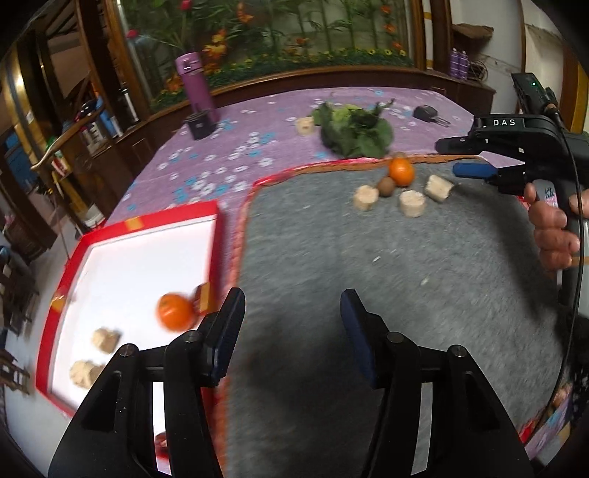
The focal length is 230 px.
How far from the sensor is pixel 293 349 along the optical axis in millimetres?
153

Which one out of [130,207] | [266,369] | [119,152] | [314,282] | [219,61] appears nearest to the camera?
[266,369]

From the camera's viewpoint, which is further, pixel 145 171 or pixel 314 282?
pixel 145 171

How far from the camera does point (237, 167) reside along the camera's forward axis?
34.9 centimetres

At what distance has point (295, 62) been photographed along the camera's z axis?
1.027 m

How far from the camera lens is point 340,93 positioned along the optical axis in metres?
0.540

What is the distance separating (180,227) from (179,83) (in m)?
1.333

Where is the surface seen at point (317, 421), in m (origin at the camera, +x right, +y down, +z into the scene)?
(0.018, 0.121, 0.116)

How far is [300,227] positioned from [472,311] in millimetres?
186

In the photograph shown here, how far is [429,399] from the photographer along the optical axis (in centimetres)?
10.7

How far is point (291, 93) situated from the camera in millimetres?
590

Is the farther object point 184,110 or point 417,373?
point 184,110

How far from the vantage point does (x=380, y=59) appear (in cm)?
99.3

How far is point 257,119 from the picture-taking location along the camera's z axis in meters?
0.495

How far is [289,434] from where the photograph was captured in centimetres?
11.1

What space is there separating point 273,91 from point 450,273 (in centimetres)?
131.0

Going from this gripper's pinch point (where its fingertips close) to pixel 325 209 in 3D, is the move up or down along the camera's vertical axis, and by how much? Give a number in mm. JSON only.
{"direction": "up", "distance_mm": 68}

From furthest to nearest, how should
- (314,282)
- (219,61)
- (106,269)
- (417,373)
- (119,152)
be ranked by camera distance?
(219,61)
(119,152)
(106,269)
(314,282)
(417,373)

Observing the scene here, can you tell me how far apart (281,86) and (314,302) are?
51.12 inches

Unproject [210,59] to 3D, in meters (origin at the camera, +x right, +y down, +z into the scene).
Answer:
(-0.468, -1.042, 0.935)

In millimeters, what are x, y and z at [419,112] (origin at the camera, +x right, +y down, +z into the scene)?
(280, -280, 381)

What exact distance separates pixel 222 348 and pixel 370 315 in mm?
62

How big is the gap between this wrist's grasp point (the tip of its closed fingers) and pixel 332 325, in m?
0.053

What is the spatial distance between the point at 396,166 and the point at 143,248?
1.088 ft

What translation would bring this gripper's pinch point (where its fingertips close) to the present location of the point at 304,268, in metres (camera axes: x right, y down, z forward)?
(0.012, -0.010, 0.068)

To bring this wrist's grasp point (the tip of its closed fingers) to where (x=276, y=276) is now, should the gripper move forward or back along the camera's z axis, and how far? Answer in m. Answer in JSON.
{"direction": "forward", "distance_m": 0.068}

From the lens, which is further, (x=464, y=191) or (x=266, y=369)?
(x=464, y=191)
